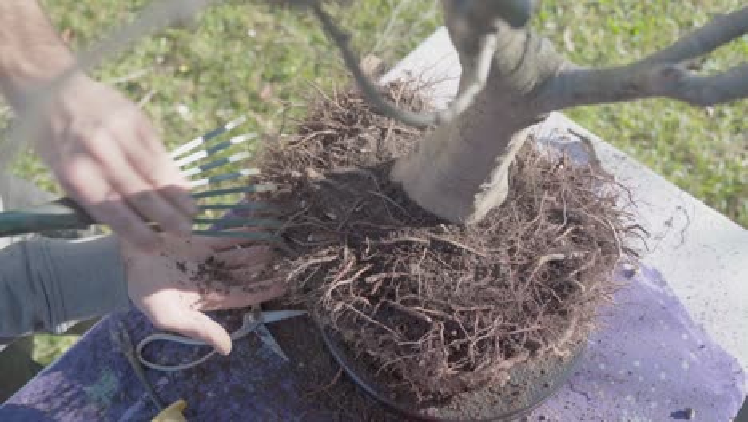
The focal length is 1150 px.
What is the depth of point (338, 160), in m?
1.00
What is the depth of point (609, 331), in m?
1.11
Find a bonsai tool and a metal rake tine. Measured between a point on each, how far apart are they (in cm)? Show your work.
Bonsai tool: pixel (243, 331), depth ≈ 108.2 cm
Metal rake tine: pixel (240, 222), depth ≈ 98.7 cm
Offset across the image ≈ 10.4 cm
Depth offset = 108.2 - 98.7 = 9.5 cm
Total distance = √(offset across the image² + depth offset²) = √(10.4² + 9.5²) = 14.1 cm
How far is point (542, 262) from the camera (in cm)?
93.9
